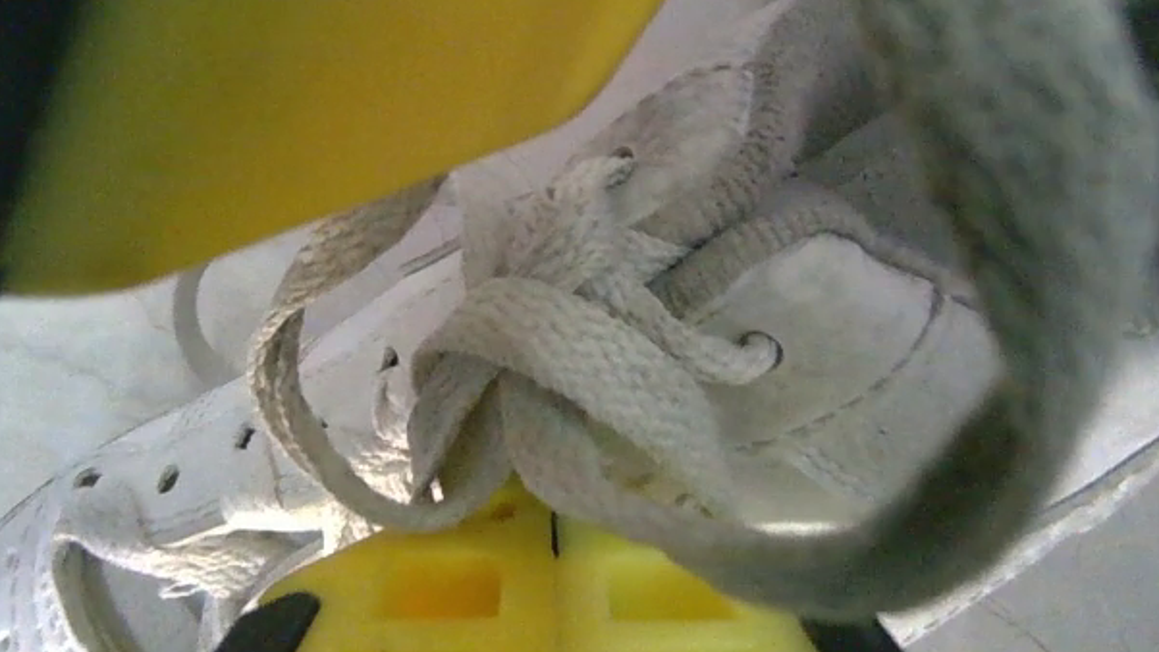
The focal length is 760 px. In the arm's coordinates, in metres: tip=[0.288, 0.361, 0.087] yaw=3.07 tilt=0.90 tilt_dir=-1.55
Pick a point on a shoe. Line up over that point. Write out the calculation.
Shoe: at (835, 419)
Where the gripper would land: (554, 514)
Offset right in the picture ≈ 0.031 m
Offset up in the picture ≈ 0.006 m
Picture right, in the arm's axes = (cos(yaw), sin(yaw)) = (cos(3.07), sin(3.07)) = (-0.997, 0.072)
Picture up, in the arm's axes = (-sin(yaw), cos(yaw)) = (-0.072, -0.997)
Move = offset right * picture right + offset up * picture up = 0.031 * (-0.997, 0.072) + 0.006 * (-0.072, -0.997) = (-0.031, -0.004) m
Target = tip + move = (0.288, 0.361) + (-0.031, -0.004) = (0.257, 0.357) m
Length of the move = sqrt((-0.031)^2 + (-0.004)^2) = 0.031 m
Lined up before moving (within 0.02 m)? 0.031 >= 0.02, so no
